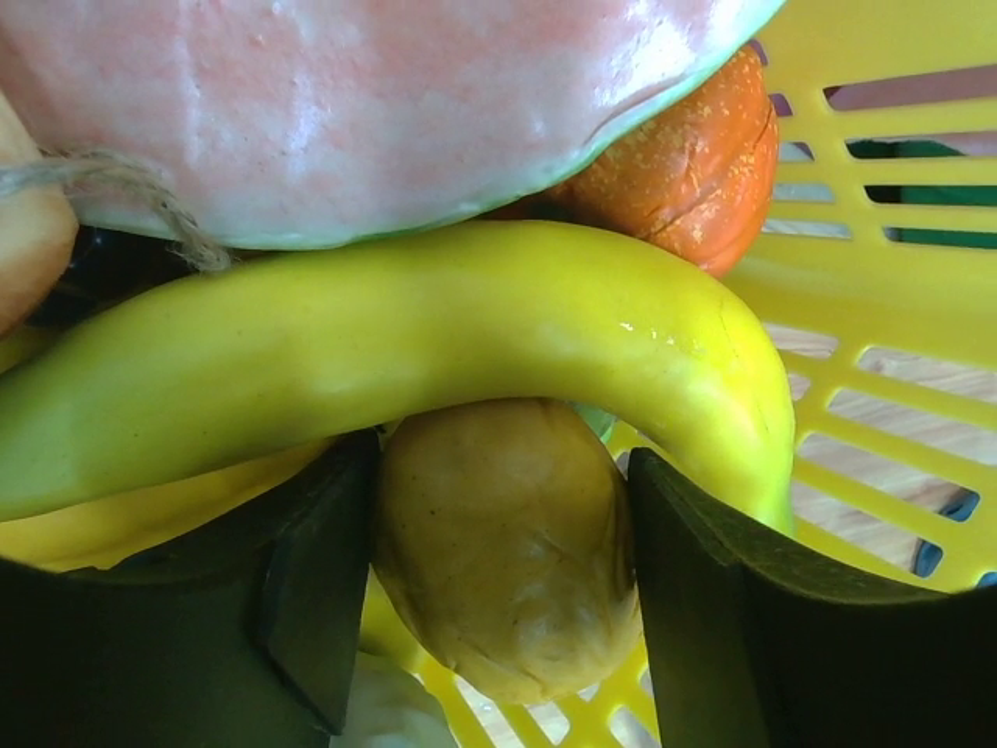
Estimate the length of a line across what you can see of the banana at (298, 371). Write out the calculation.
Actual size ≈ 12.8 cm
Edges: (22, 367), (787, 379)
Size in the image = √((787 - 22)² + (379 - 367)²) = 765 px
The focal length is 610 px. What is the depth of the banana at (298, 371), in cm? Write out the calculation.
Distance from the camera = focal length × actual size / size in the image = 610 × 12.8 / 765 = 10.2 cm
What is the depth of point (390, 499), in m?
0.112
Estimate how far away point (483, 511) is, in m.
0.105
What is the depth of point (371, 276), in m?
0.089
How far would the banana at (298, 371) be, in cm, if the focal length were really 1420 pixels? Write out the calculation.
Distance from the camera = focal length × actual size / size in the image = 1420 × 12.8 / 765 = 23.8 cm
